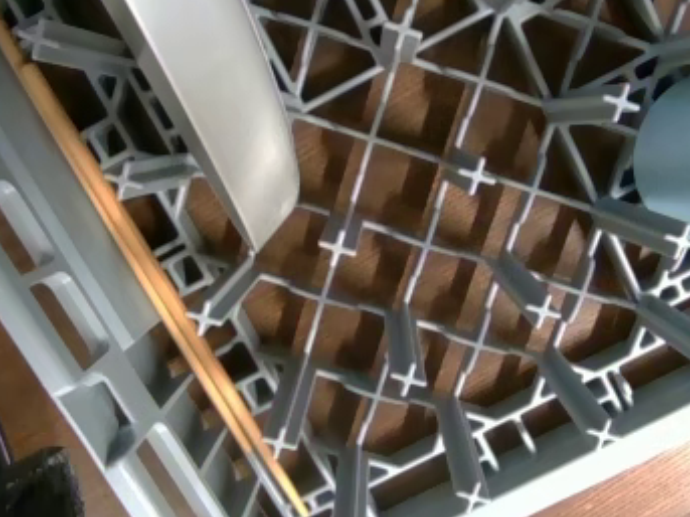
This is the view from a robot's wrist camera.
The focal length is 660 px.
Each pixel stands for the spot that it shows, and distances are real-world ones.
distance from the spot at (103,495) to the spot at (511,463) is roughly 8 in
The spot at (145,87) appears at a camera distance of 12 in.
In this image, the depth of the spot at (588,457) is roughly 12 in.
